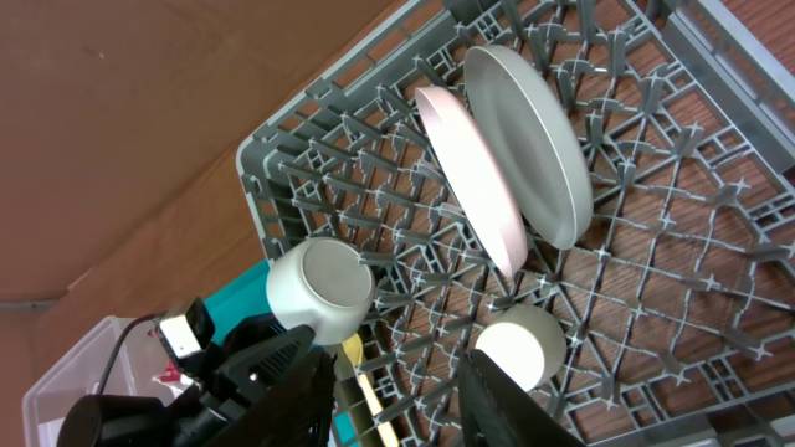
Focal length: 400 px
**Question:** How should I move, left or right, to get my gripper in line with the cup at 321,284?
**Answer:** left

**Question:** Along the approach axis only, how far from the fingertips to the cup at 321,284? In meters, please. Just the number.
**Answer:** 0.263

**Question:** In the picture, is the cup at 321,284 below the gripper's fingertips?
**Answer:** no

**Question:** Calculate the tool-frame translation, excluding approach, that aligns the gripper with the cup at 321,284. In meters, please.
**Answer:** 0.073 to the left, 0.151 down

